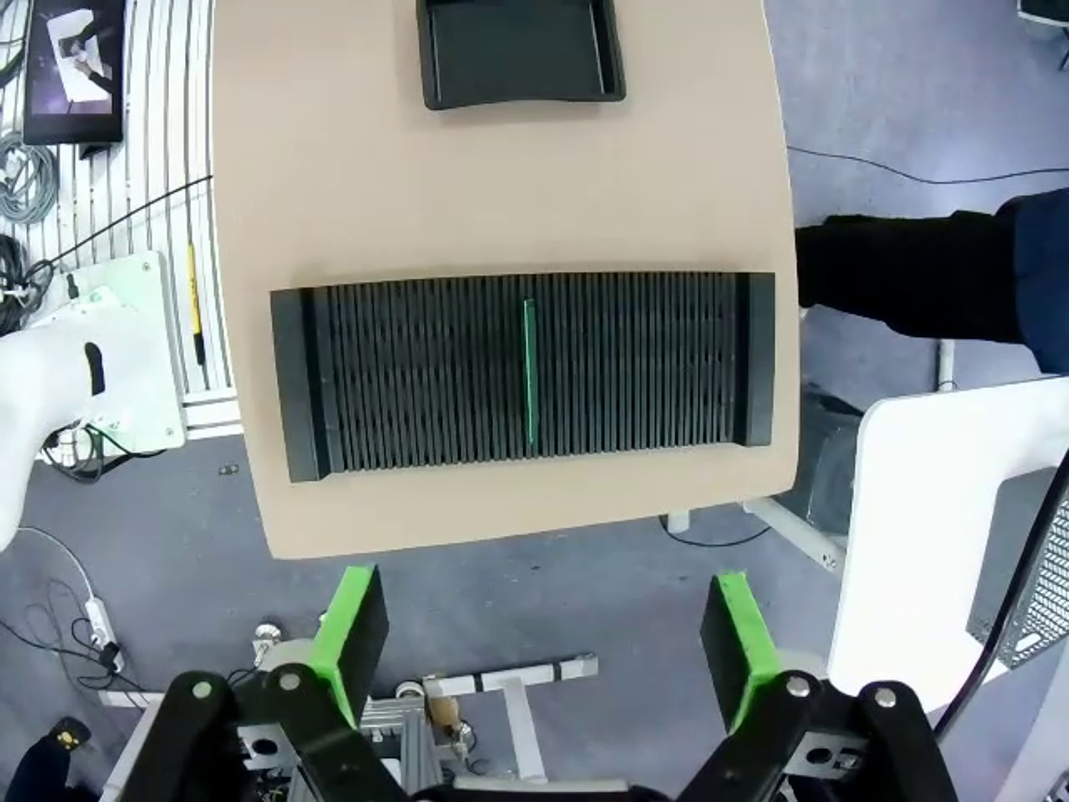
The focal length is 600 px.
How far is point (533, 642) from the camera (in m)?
1.648
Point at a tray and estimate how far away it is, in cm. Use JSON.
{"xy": [520, 50], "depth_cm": 51.3}
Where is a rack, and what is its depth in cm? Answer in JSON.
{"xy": [403, 376], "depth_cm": 54.7}
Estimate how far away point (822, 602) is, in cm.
177.5
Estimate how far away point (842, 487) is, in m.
1.219
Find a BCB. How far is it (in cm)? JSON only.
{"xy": [530, 373], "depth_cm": 56.3}
